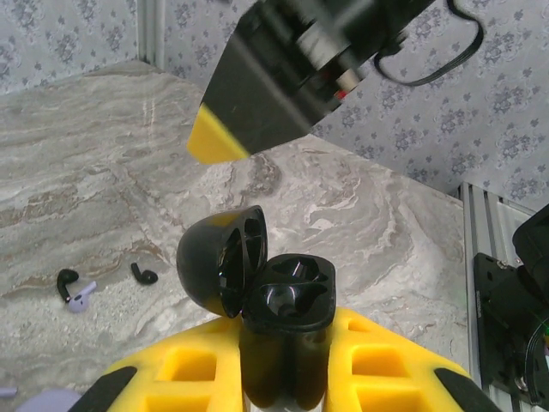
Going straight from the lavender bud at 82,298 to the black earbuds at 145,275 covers 5.5 centimetres.
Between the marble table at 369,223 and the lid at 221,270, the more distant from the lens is the marble table.
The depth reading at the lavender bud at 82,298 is 29.1 centimetres.
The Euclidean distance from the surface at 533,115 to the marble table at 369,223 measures 34.8 centimetres.
